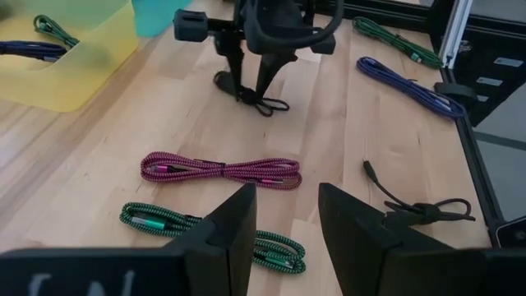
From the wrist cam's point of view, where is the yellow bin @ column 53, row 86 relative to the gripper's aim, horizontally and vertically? Left 0.244 metres, up 0.023 metres.
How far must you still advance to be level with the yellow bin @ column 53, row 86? Approximately 0.199 metres.
